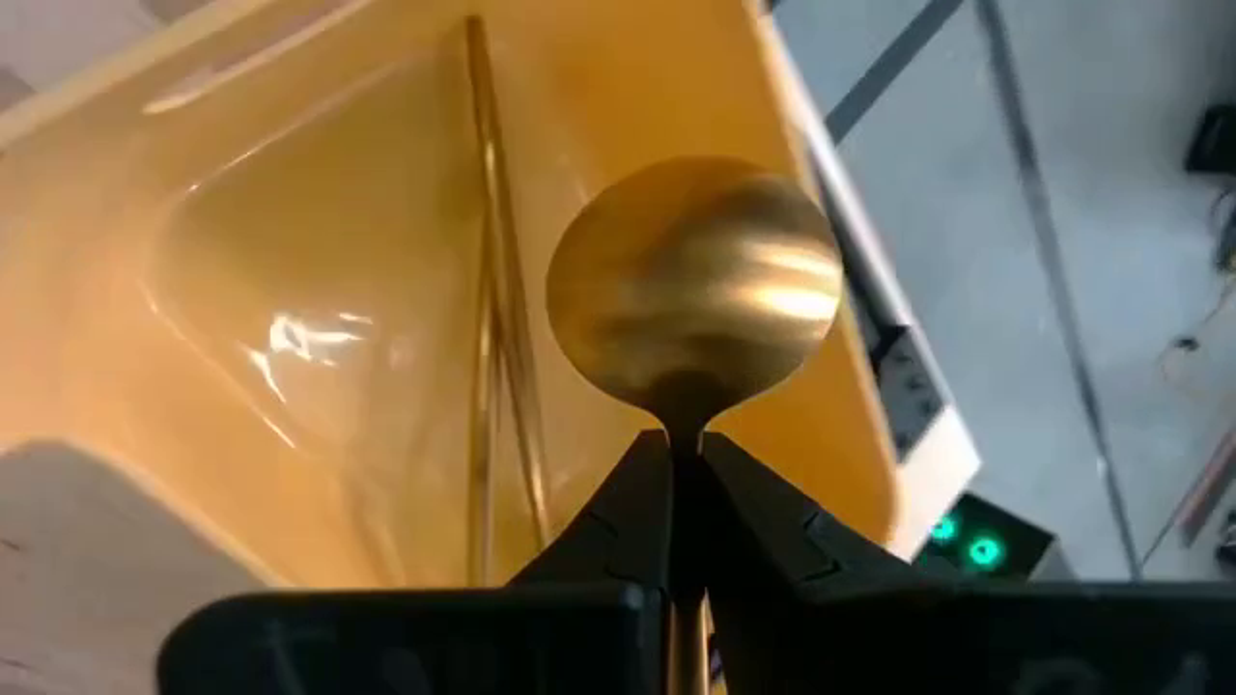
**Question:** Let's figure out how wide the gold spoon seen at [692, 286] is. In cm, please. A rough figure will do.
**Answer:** around 4 centimeters

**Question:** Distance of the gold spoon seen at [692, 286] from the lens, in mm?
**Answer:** around 94 millimeters

